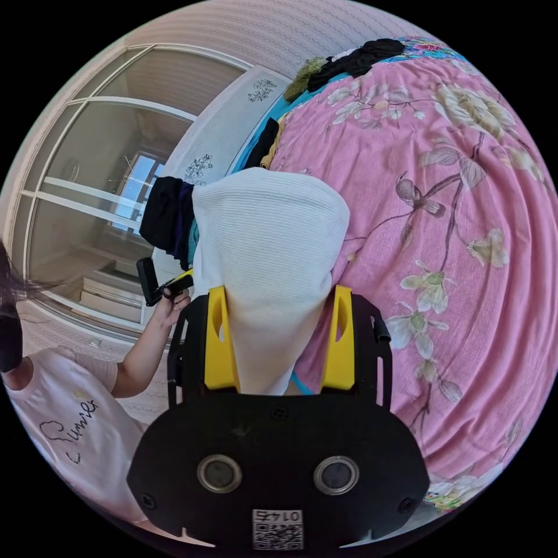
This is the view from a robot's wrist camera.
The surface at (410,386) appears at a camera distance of 10.8 centimetres.
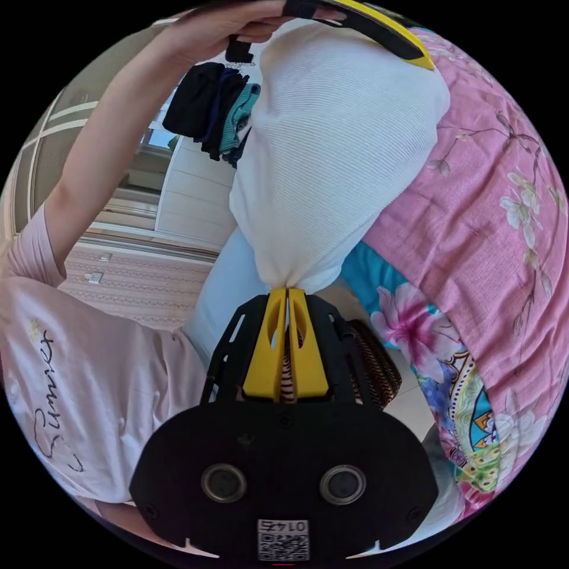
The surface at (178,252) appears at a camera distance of 177.5 centimetres.
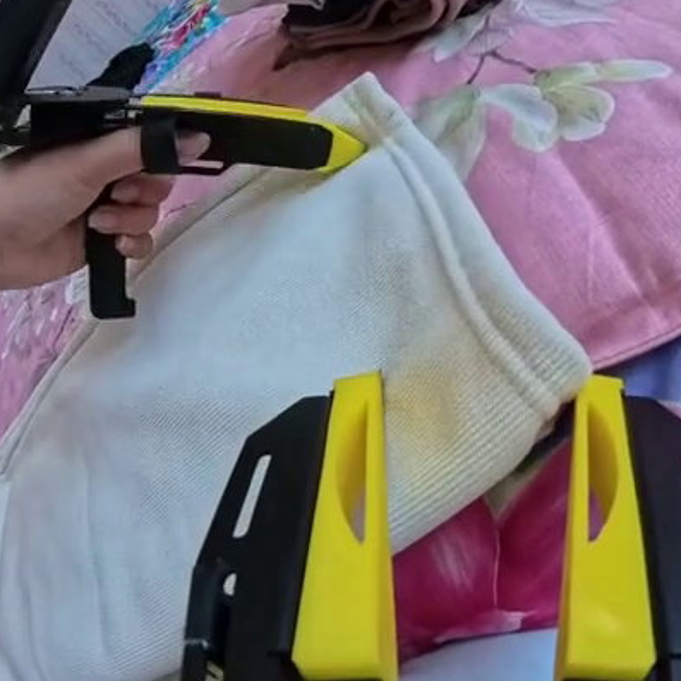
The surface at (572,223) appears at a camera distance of 23.7 centimetres.
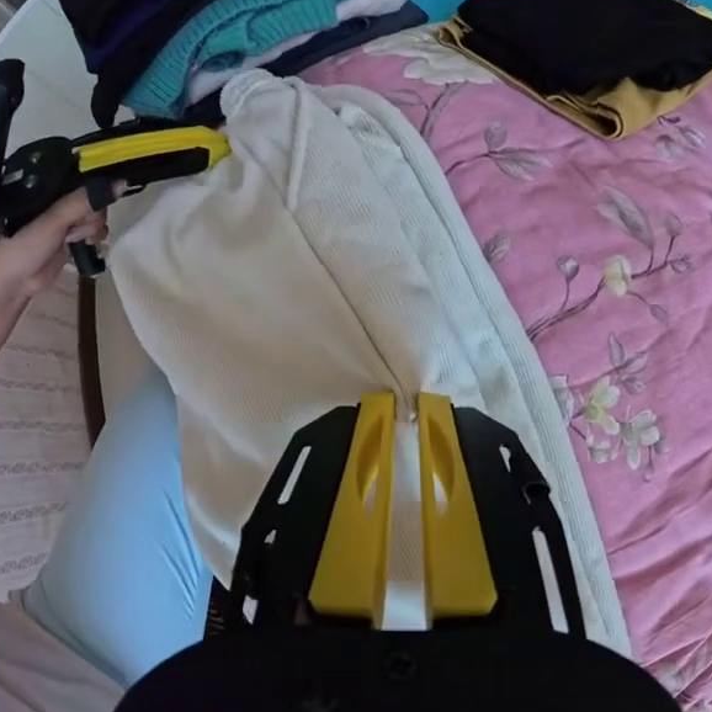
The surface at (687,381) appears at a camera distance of 23.1 centimetres.
